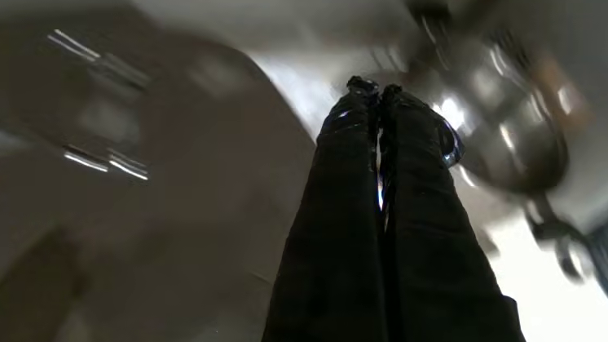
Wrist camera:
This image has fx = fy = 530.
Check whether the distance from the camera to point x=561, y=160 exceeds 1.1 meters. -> no
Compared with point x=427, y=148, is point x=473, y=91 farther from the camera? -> yes
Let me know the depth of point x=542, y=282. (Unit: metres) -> 0.720 meters
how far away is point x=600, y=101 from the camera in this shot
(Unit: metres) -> 0.654 meters
